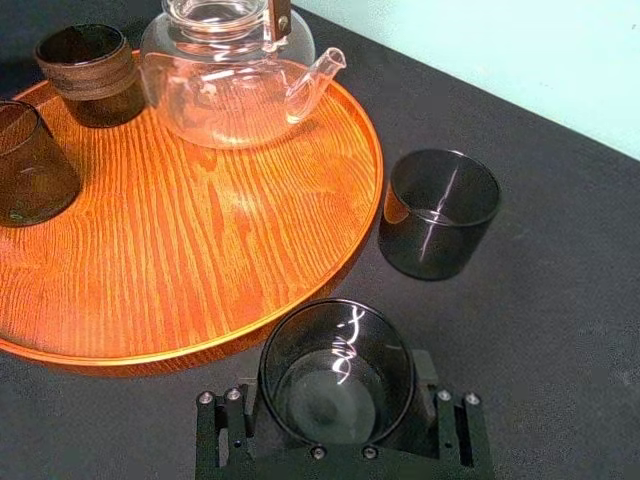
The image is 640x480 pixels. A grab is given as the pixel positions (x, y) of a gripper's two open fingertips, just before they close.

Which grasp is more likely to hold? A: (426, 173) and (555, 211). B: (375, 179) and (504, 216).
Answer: B

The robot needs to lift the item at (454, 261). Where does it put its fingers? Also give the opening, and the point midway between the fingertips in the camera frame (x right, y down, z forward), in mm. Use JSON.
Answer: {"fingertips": [[369, 193], [502, 237]], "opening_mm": 87, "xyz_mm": [71, -20, 251]}

